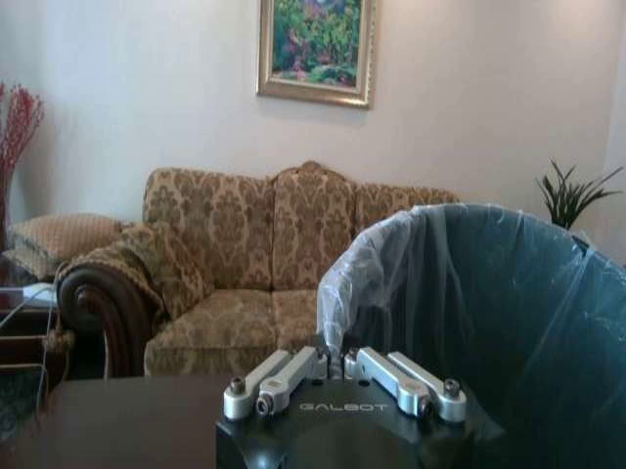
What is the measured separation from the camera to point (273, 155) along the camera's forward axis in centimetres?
225.6

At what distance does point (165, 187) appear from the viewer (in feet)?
6.077

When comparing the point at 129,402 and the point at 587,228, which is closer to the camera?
the point at 129,402

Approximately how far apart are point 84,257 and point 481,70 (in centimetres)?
274.1

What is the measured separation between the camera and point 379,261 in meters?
0.286

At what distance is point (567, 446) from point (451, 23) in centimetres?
264.1

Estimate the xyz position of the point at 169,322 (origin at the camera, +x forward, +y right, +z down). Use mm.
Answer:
(1395, -640, 291)

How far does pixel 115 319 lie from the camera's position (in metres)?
1.283

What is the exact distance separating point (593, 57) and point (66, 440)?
12.308 ft

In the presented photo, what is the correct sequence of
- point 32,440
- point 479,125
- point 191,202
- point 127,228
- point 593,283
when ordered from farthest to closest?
1. point 479,125
2. point 191,202
3. point 127,228
4. point 32,440
5. point 593,283

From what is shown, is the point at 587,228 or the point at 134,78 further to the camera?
the point at 587,228

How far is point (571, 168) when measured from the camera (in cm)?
249.2

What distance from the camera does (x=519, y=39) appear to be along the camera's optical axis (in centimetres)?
251.1

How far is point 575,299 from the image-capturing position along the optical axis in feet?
0.885

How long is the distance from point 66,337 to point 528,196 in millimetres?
3167

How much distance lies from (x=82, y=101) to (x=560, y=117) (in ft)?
11.739

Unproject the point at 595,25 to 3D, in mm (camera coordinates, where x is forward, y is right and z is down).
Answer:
(2619, 2310, -1289)

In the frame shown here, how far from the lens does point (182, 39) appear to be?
6.804ft

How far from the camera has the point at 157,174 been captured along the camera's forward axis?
1865 mm

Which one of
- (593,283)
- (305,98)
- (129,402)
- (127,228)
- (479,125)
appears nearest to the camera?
(593,283)

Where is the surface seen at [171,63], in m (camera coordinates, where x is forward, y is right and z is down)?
(2.076, -0.938, -0.835)

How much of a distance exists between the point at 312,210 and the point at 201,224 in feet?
2.198

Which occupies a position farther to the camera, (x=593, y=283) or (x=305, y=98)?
(x=305, y=98)
